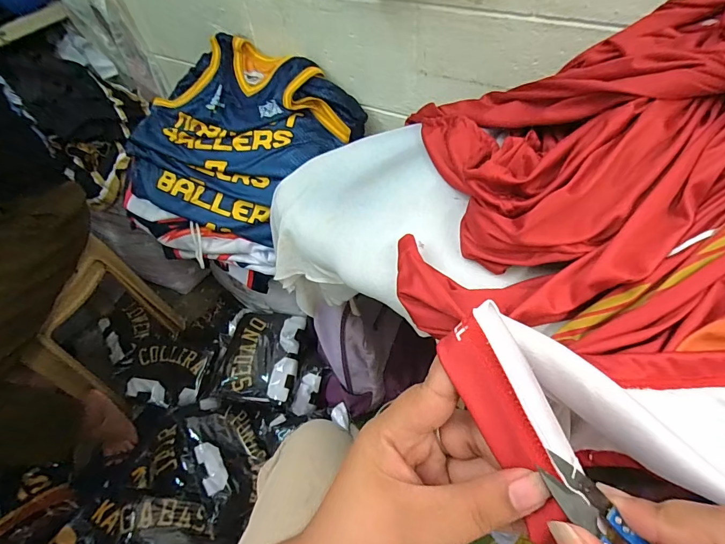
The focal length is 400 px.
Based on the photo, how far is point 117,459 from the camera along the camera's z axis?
991mm

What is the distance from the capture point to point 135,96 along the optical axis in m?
1.143

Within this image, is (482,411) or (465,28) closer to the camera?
(482,411)

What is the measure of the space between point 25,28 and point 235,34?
1.907 ft

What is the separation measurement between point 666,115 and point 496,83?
0.432 metres

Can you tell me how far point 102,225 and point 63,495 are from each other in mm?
692

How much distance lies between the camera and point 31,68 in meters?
1.016

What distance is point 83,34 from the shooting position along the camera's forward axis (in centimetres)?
109.8

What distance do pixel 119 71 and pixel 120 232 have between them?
18.88 inches

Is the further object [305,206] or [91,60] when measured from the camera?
[91,60]

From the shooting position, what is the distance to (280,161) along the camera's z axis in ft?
2.582

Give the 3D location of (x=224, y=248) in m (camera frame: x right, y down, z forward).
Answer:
(-0.301, -0.051, 0.867)

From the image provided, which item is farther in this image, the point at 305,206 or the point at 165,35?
the point at 165,35

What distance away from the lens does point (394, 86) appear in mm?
776

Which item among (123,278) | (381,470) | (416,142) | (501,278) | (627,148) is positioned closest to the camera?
(381,470)

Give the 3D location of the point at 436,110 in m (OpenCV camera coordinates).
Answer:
(0.097, -0.211, 0.518)

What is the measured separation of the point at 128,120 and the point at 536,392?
1.198 metres

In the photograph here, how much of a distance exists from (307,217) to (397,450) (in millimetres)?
370

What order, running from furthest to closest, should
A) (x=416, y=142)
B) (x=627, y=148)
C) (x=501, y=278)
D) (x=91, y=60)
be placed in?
(x=91, y=60) → (x=416, y=142) → (x=501, y=278) → (x=627, y=148)

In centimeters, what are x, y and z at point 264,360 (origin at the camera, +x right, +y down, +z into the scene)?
(-24.0, 21.7, 97.0)

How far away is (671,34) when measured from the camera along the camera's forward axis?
36.3 centimetres

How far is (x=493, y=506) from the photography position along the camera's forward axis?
168 mm

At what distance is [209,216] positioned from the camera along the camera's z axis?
815mm
